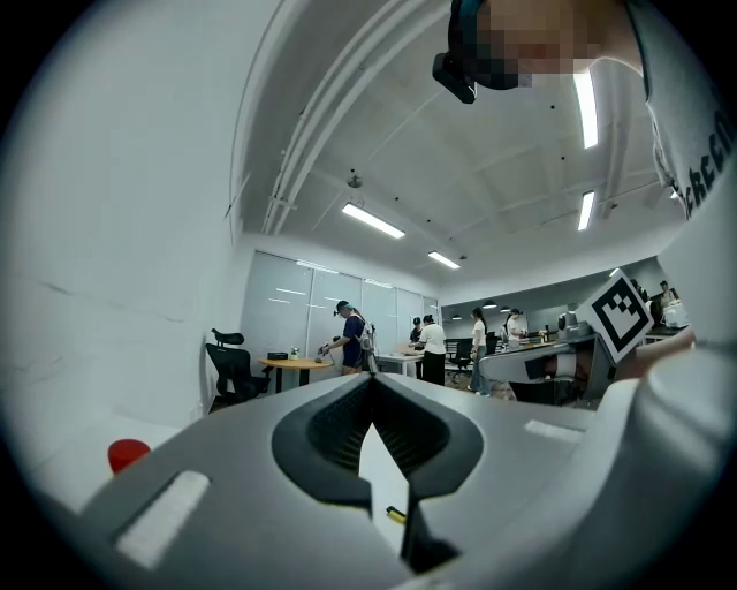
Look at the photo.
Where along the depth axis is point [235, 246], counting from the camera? About 205.5 centimetres
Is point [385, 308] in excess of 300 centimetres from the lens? Yep
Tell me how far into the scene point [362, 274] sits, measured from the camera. About 365.0 centimetres
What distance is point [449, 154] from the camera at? About 209.5 centimetres
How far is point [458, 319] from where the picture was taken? About 543.6 centimetres
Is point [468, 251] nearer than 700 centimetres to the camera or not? Yep
